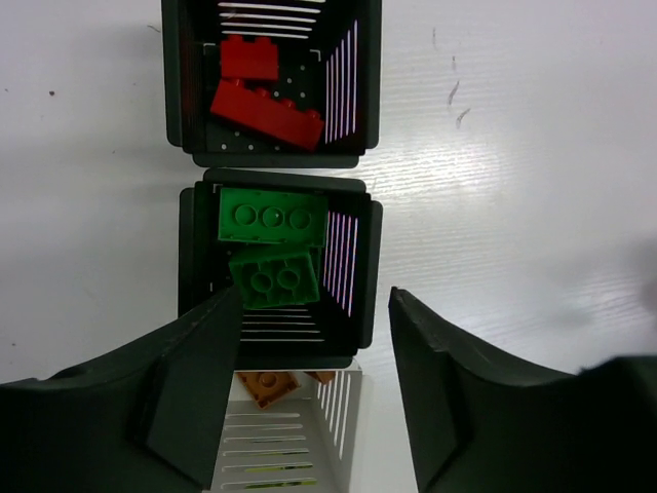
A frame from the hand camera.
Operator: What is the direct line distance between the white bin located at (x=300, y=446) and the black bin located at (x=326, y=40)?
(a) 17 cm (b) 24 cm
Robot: b
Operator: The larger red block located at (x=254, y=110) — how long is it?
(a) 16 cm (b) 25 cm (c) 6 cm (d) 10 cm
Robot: c
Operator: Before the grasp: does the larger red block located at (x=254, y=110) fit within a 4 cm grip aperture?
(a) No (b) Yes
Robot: b
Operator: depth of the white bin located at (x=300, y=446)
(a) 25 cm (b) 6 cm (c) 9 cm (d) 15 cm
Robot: a
